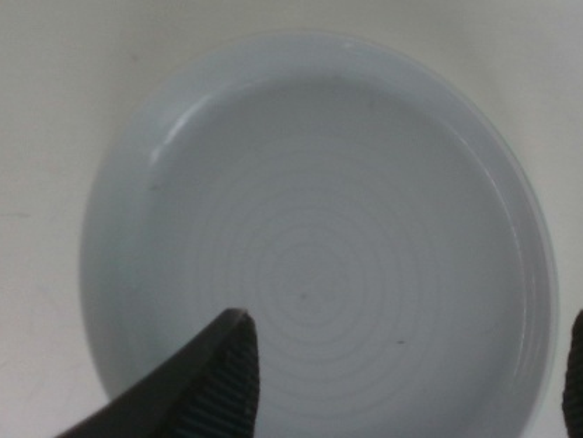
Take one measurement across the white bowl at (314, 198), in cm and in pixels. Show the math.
Physical span ≈ 16.7 cm
Edges: (84, 235), (545, 235)
Span in pixels = 545 − 84 = 461 px
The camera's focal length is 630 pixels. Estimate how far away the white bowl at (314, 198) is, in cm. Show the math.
Distance = focal length × physical span ÷ span in pixels = 630 × 16.7 ÷ 461 = 22.8 cm
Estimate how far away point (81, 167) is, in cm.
26.7
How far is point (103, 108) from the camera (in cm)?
26.5
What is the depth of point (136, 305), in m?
0.238
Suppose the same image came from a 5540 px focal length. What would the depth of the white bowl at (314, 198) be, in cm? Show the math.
Distance = focal length × physical span ÷ span in pixels = 5540 × 16.7 ÷ 461 = 200.7 cm
